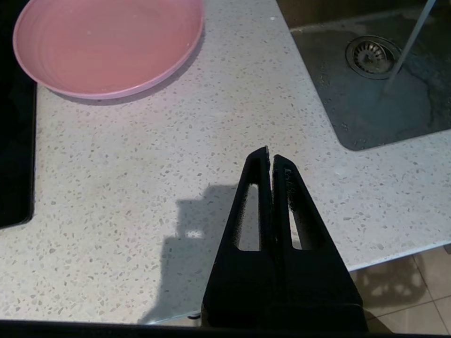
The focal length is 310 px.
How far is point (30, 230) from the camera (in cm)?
25.1
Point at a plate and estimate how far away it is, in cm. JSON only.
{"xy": [107, 44], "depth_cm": 33.8}
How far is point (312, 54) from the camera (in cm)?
62.0
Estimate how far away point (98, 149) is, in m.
0.28
